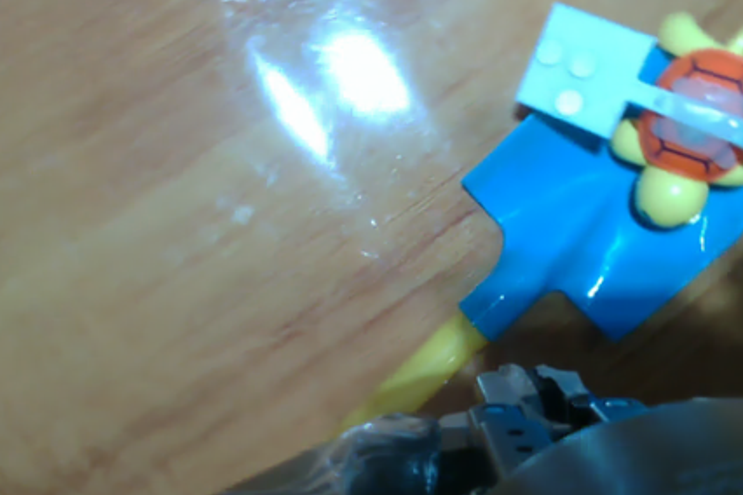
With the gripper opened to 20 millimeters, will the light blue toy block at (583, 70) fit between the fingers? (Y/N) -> N
